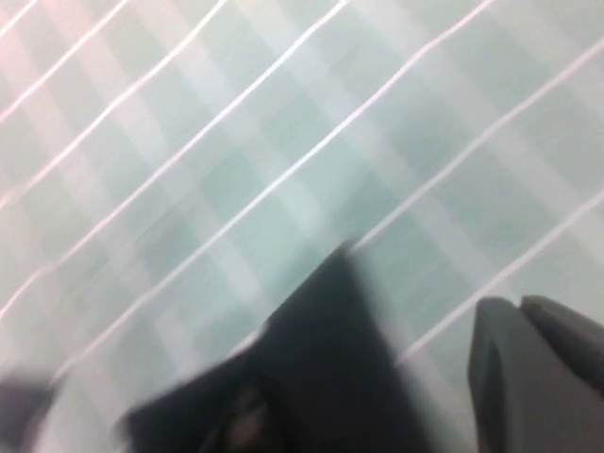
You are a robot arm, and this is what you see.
Operator: In this image, is point (145,217) over 36cm away from the camera?
Robot: no
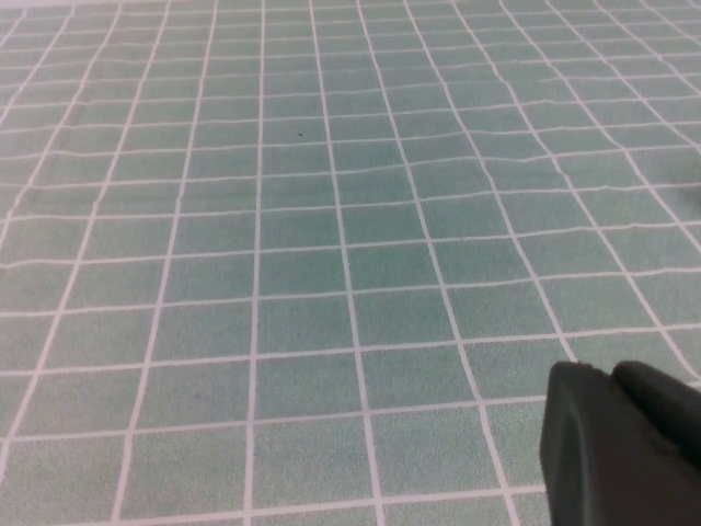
Operator: In this image, is point (62,422) over 10cm away from the camera?
Robot: yes
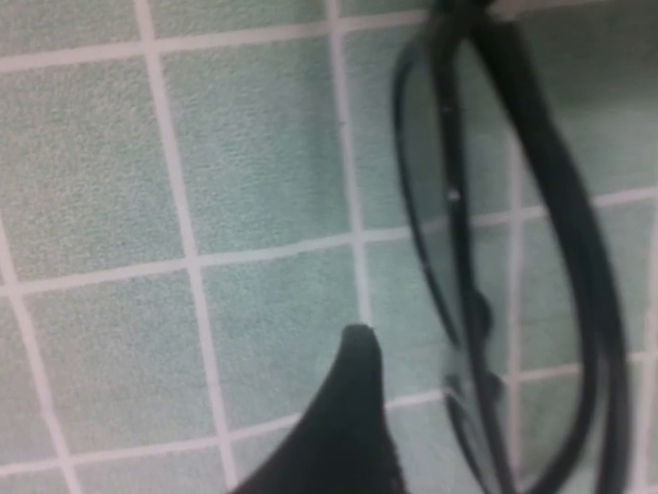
Operator: In this image, is point (113,258) over 8cm away from the camera?
Robot: yes
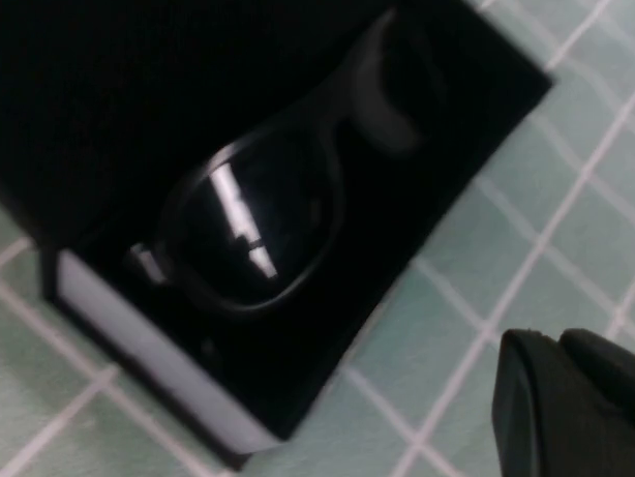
Operator: In this image, is point (580,444) over 10cm away from the camera?
Robot: no
